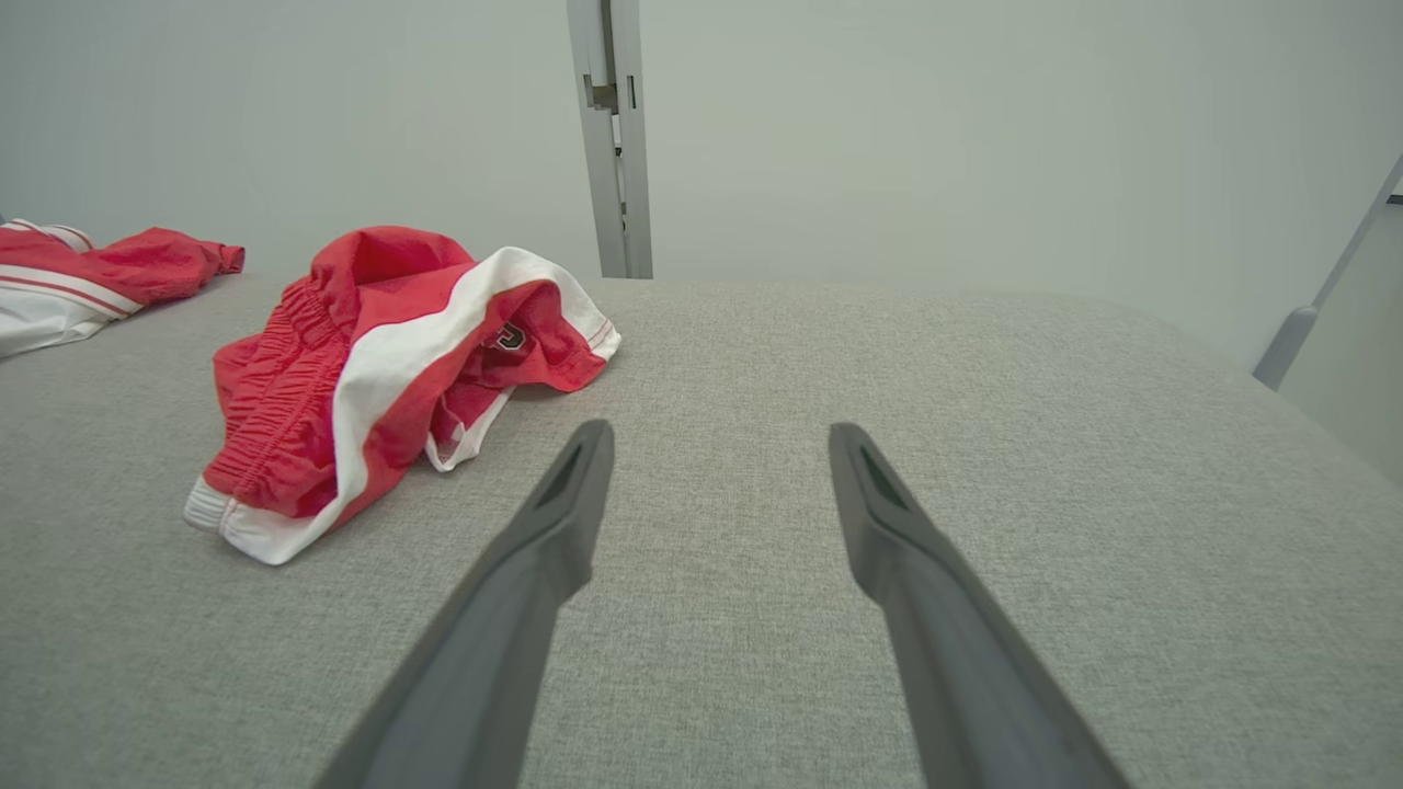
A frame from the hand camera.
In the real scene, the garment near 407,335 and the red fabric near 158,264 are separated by 39.8 centimetres, point to point.
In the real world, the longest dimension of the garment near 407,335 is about 17.4 centimetres.
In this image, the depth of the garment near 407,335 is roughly 23.7 centimetres.
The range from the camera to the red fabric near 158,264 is 44.0 centimetres.
